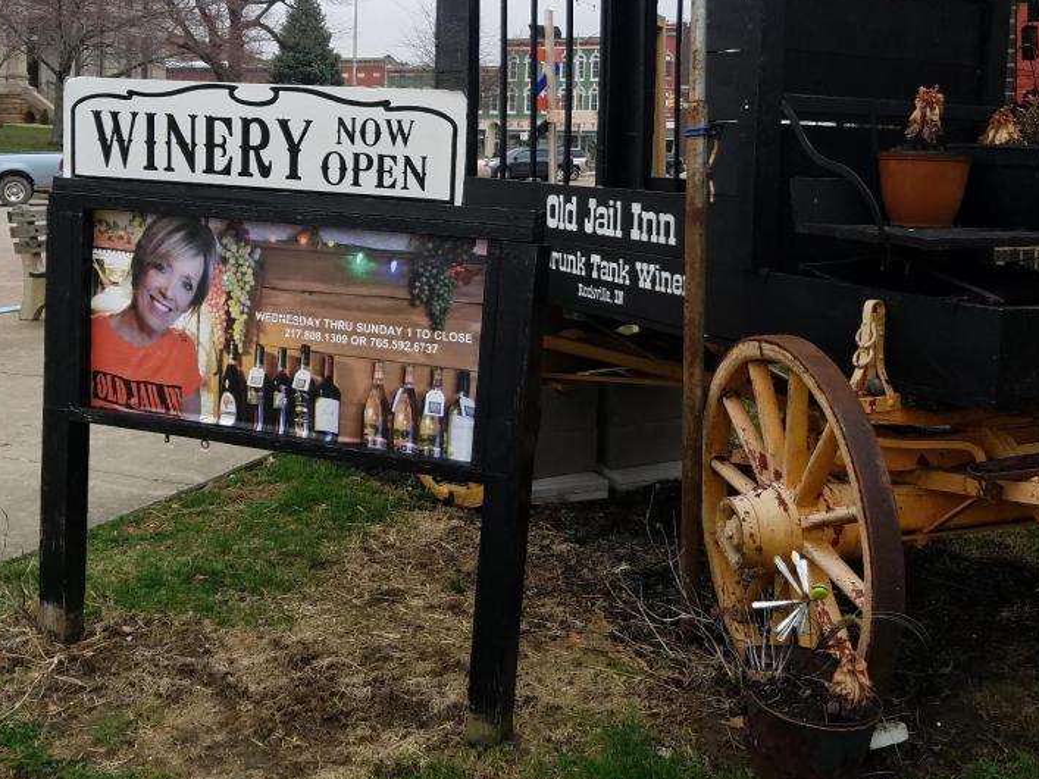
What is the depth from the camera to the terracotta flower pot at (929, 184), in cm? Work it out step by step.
Edge pixels: (879, 182), (967, 182)
Physical size across the line of sight ≈ 25.8 cm
Apparent size = 967 - 879 = 88 px
Focal length ≈ 1110 px
Distance = focal length × physical size / apparent size = 1110 × 25.8 / 88 = 325.4 cm
